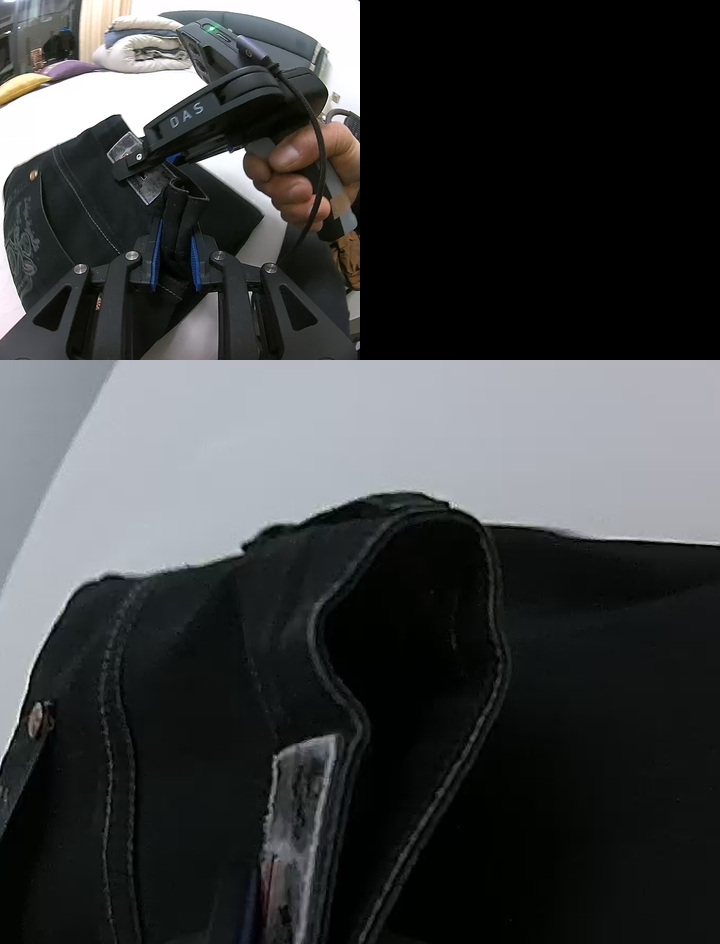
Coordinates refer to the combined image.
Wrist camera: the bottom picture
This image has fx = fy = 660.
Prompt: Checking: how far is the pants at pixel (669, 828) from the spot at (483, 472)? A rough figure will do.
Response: Around 15cm.

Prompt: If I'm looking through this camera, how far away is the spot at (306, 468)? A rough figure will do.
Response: Around 30cm.

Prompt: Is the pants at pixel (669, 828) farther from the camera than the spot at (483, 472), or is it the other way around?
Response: The spot at (483, 472).

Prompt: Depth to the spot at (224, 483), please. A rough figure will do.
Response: Around 34cm.

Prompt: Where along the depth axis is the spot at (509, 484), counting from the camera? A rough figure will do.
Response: Around 23cm.

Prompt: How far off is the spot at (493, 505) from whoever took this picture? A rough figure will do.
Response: Around 23cm.

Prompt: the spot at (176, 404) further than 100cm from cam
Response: No.

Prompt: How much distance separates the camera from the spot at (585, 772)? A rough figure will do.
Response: Around 16cm.

